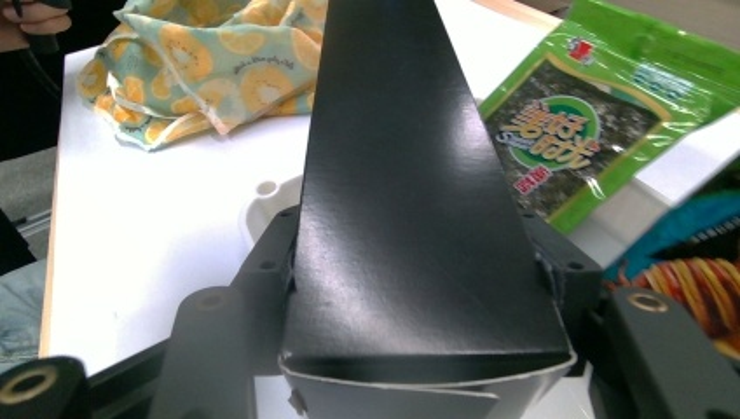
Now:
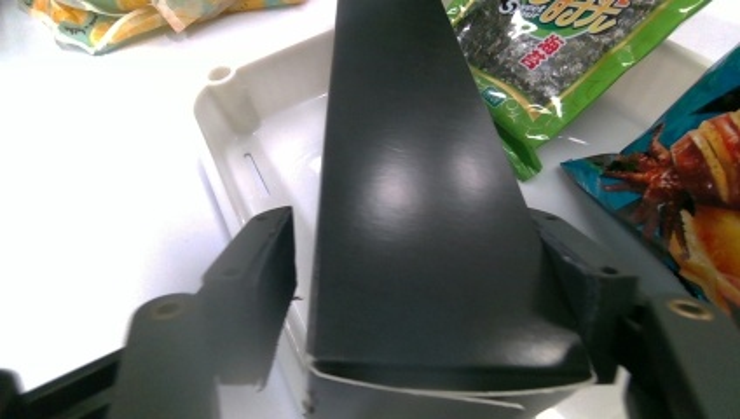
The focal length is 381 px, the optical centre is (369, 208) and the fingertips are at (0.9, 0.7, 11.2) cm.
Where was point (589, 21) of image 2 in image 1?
[569, 158]
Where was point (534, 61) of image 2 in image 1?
[526, 187]
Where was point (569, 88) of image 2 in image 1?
[555, 213]
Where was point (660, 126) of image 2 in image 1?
[624, 260]
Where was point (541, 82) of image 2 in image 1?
[533, 206]
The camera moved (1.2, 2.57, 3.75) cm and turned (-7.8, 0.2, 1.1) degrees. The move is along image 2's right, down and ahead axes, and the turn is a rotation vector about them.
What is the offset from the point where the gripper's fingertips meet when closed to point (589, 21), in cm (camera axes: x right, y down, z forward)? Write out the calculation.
Match in image 1: (569, 158)
Lens distortion: small
Without the rotation = (569, 158) rotated by (7.8, -0.2, -1.1) degrees = (571, 100)
Shift in y = 100 - 21 = 79 px
Pixels from centre = 100 - 208 = -108 px
Depth = (focal length * move down - pixels from centre * move ahead) / shift = (381 * 2.57 - (-108) * 3.75) / 79 = (979.17 - (-405)) / 79 = 1384.17 / 79 = 17.5 cm
Right of the camera = (x - centre x) * depth / focal length = (589 - 369) * 17.5 / 381 = 10.1 cm
Down from the camera = (y - centre y) * depth / focal length = (21 - 208) * 17.5 / 381 = -8.6 cm
Offset = (right, down, depth) - fingertips = (10.1, -8.6, 17.5) - (0.9, 0.7, 11.2) = (9.2, -9.3, 6.3) cm
Is that point where the fingertips would close? no
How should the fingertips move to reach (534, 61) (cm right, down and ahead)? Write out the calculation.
Match in image 1: (526, 187)
Lens distortion: small
Without the rotation = (526, 187) rotated by (7.8, -0.2, -1.1) degrees = (526, 131)
Shift in y = 131 - 61 = 70 px
Pixels from centre = 131 - 208 = -77 px
Depth = (focal length * move down - pixels from centre * move ahead) / shift = (381 * 2.57 - (-77) * 3.75) / 70 = (979.17 - (-288.75)) / 70 = 1267.92 / 70 = 18.1 cm
Right of the camera = (x - centre x) * depth / focal length = (534 - 369) * 18.1 / 381 = 7.8 cm
Down from the camera = (y - centre y) * depth / focal length = (61 - 208) * 18.1 / 381 = -7.0 cm
Offset = (right, down, depth) - fingertips = (7.8, -7.0, 18.1) - (0.9, 0.7, 11.2) = (6.9, -7.7, 6.9) cm
Is that point where the fingertips would close? no
